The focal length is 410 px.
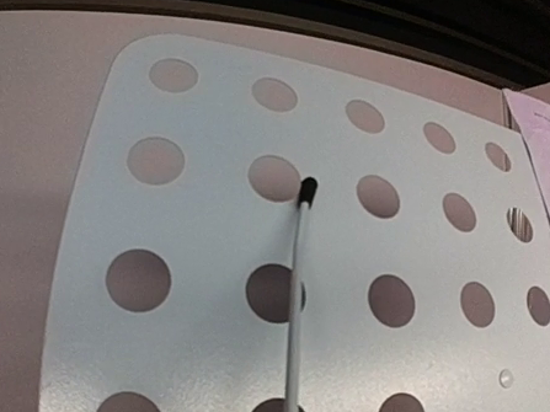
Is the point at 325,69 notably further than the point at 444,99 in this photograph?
No

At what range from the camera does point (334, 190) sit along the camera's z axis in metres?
0.156

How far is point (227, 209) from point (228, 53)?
7.9 cm

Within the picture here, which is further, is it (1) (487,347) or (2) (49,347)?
(1) (487,347)

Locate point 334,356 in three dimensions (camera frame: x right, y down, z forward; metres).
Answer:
(0.018, 0.047, 0.124)

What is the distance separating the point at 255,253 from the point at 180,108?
6.3cm

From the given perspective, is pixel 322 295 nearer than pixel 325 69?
Yes

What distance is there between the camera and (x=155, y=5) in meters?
2.112

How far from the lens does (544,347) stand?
15.2 cm

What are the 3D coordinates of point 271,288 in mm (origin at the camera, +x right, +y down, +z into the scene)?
(-1, 26, 129)

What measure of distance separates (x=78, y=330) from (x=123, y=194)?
0.148 ft

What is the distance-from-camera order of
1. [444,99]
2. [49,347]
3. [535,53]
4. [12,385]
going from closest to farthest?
1. [49,347]
2. [12,385]
3. [444,99]
4. [535,53]

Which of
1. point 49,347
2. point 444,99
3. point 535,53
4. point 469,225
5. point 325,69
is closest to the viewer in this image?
point 49,347

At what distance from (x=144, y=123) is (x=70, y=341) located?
3.11 inches

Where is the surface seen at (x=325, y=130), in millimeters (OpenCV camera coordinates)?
(21, -31, 170)

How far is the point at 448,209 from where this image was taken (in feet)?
0.562

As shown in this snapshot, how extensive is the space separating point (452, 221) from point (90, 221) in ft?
0.468

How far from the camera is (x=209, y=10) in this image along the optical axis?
2.228m

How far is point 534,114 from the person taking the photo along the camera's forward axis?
0.246 meters

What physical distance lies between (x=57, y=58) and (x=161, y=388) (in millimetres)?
545

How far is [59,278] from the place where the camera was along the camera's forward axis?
10.9 centimetres

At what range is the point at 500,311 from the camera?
0.153 metres

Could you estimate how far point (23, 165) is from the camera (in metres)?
0.491
